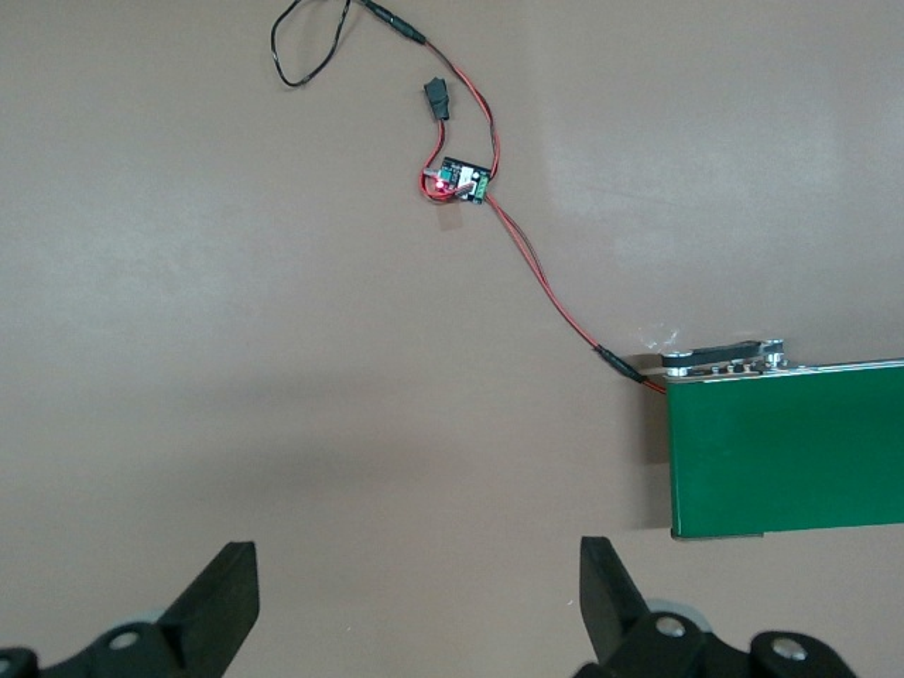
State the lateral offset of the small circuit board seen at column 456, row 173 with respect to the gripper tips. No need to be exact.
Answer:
My estimate is 1 centimeter right.
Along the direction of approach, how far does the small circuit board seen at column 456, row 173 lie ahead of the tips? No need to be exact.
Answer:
40 centimeters from the fingertips.
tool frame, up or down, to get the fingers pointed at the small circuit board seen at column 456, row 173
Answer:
Move up.
